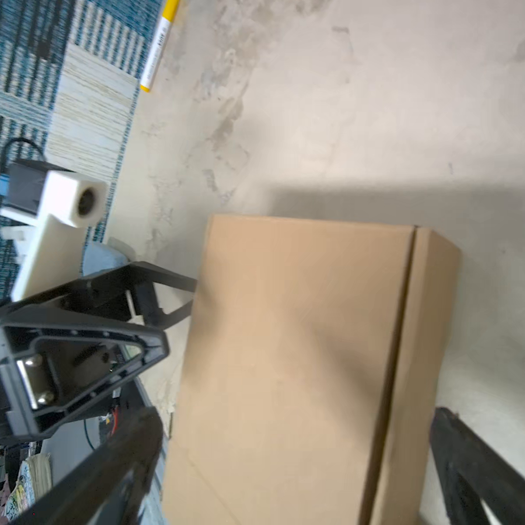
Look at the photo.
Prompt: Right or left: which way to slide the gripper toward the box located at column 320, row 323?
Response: right

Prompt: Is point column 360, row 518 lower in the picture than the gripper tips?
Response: yes

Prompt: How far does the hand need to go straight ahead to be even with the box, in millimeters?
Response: approximately 47 millimeters

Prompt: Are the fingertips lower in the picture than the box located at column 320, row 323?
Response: yes

